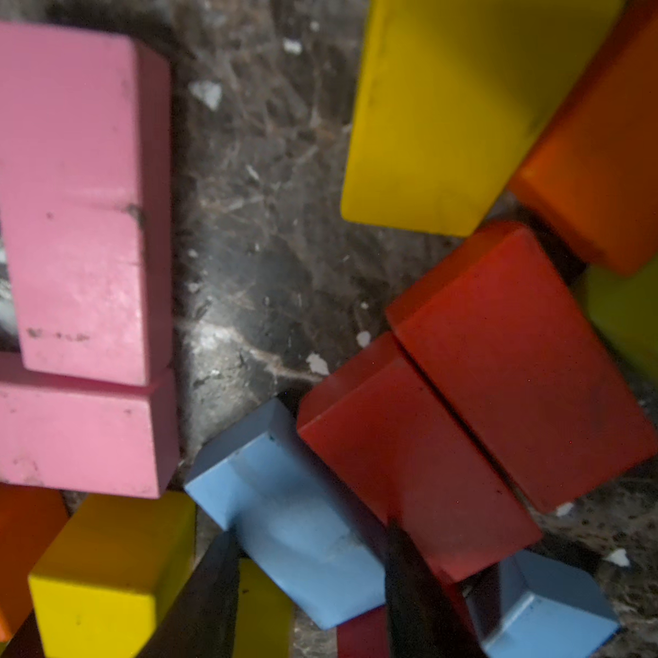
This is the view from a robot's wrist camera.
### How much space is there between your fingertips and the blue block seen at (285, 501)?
14 mm

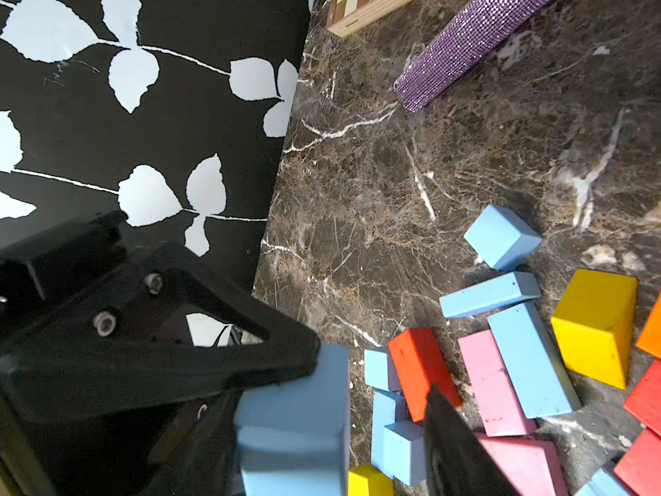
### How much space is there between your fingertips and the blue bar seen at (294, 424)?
14 mm

